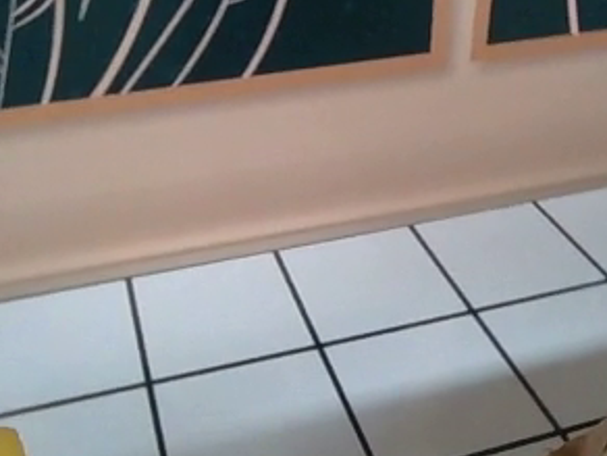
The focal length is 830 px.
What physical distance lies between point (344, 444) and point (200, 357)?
0.104 m

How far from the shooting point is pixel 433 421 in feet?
1.448

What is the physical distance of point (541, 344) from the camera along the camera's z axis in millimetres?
488

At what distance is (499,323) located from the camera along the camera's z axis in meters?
0.502

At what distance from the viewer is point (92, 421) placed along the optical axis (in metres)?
0.445

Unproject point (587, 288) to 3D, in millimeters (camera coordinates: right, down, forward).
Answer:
(182, 38, 529)

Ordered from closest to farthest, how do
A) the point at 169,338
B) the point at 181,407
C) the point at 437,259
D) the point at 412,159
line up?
the point at 181,407
the point at 169,338
the point at 437,259
the point at 412,159

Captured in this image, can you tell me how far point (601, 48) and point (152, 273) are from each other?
1.205ft

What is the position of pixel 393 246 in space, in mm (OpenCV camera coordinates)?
(62, 12, 568)

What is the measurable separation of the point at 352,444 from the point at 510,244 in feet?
0.681

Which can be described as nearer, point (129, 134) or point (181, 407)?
point (181, 407)

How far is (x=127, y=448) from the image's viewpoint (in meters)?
0.429

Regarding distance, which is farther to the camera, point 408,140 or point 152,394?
point 408,140

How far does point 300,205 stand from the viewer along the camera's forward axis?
599 millimetres

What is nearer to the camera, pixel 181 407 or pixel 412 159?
pixel 181 407

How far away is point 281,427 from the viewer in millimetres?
439

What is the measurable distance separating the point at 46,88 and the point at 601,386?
36.8 cm

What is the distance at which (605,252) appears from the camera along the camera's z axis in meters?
0.560

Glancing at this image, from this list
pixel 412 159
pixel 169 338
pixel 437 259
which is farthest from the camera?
pixel 412 159

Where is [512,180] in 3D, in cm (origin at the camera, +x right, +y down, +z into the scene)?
(16.4, -3.8, 64.3)

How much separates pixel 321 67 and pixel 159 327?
199 millimetres

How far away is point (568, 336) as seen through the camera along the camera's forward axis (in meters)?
0.493

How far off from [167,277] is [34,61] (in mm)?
160
